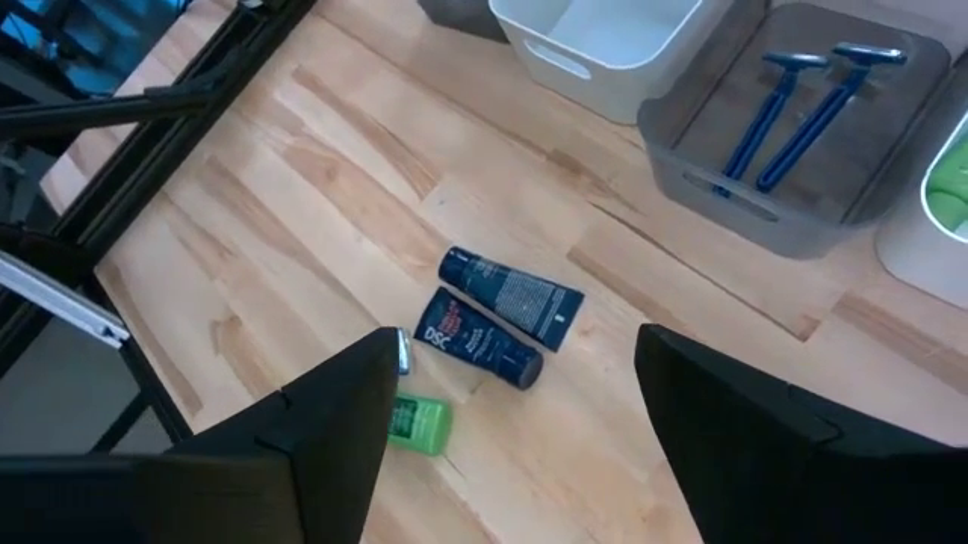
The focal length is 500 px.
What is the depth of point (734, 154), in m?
0.334
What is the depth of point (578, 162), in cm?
38.3
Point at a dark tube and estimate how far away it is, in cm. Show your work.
Pixel: (530, 301)
Endpoints: (444, 260), (571, 323)
Span in pixels = √((571 - 444)² + (323 - 260)²) = 142 px
Actual span ≈ 10.2 cm
Depth = focal length × actual span / span in pixels = 500 × 10.2 / 142 = 35.9 cm
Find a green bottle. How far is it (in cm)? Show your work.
Pixel: (421, 417)
Endpoints: (415, 449), (426, 399)
Span in pixels = √((426 - 415)² + (449 - 399)²) = 51 px
Actual span ≈ 3.4 cm
Depth = focal length × actual span / span in pixels = 500 × 3.4 / 51 = 33.3 cm
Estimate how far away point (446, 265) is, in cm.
36.3
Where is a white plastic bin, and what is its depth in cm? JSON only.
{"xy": [626, 35], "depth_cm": 39.9}
